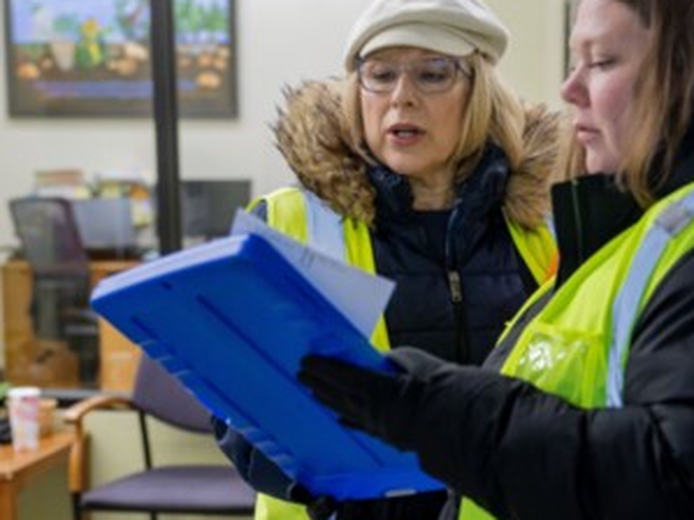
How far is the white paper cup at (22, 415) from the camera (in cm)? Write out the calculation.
Edge pixels: (23, 386), (23, 450)
Actual size ≈ 19.6 cm
Size in pixels = 450 - 386 = 64 px
Focal length ≈ 1400 px
Depth = focal length * actual size / size in pixels = 1400 * 19.6 / 64 = 428.8 cm
